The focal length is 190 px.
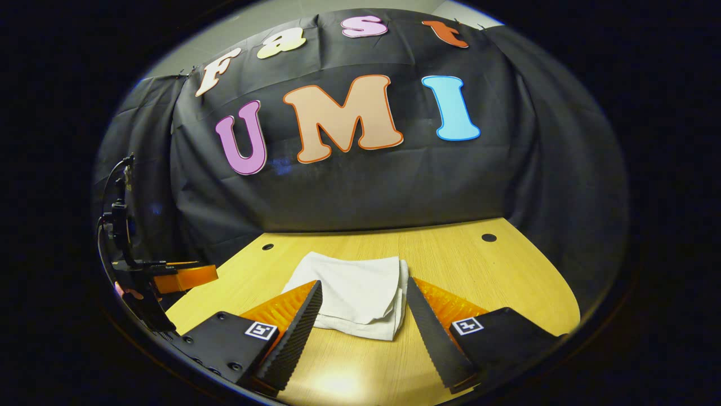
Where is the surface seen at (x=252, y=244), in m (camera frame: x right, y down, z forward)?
(-0.476, 0.184, 0.681)

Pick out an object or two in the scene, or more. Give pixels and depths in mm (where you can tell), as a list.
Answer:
- table [479, 270]: 366 mm
- folded trousers [355, 293]

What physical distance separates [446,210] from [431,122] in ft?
1.120

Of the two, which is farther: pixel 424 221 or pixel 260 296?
pixel 424 221

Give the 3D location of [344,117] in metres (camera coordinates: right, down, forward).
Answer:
(-0.052, -0.322, 0.504)

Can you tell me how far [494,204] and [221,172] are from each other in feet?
3.438

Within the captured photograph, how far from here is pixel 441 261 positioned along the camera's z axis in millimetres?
452

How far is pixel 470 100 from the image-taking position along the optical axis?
0.434 m

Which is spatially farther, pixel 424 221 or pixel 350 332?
pixel 424 221

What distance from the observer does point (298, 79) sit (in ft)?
1.520

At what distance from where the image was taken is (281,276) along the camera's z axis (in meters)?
0.486

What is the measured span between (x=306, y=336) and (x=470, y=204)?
0.650 m

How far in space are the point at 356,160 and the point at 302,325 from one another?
1.765ft

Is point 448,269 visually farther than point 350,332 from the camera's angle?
Yes

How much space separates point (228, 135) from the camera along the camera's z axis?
0.498m

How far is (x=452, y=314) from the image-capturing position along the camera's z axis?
85 millimetres

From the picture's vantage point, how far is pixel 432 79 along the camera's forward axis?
430 mm

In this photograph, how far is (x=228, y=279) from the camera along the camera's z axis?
45.5 centimetres
